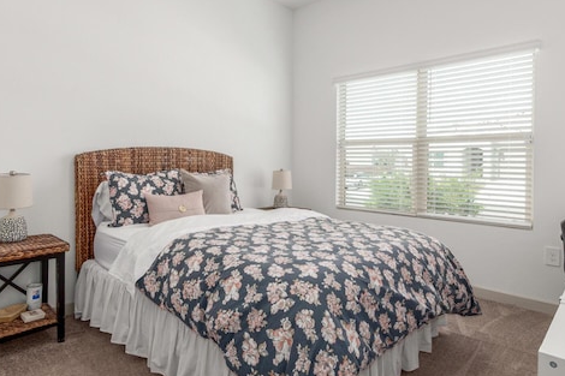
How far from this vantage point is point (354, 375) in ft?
5.00

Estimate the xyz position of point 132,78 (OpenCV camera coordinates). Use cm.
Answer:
(-125, -91, 311)

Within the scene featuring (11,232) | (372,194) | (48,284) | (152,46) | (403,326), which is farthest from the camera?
(372,194)

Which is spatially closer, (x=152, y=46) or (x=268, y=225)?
(x=268, y=225)

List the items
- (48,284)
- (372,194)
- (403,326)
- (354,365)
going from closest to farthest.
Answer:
(354,365) < (403,326) < (48,284) < (372,194)

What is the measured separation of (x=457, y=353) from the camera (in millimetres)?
2470

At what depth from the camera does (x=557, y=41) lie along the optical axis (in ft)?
9.79

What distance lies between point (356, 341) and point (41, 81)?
2.58 m

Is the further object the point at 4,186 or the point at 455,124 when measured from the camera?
the point at 455,124

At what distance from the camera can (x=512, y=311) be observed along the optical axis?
3.17m

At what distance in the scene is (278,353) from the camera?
1.48m

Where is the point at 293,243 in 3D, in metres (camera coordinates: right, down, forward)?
(0.06, 0.30, 2.17)

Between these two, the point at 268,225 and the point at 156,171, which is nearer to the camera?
the point at 268,225

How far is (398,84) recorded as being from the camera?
151 inches

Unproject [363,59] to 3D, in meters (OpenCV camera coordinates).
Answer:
(0.83, -1.34, 4.03)

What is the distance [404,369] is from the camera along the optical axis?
224 centimetres

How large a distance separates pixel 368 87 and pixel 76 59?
9.08 ft

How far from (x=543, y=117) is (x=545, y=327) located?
1519 millimetres

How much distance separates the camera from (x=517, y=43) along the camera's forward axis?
3.13 m

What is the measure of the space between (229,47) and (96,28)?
1398mm

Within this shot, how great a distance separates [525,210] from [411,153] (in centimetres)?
103

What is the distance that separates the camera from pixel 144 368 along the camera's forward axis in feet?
7.02

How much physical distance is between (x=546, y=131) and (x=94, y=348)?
11.5ft
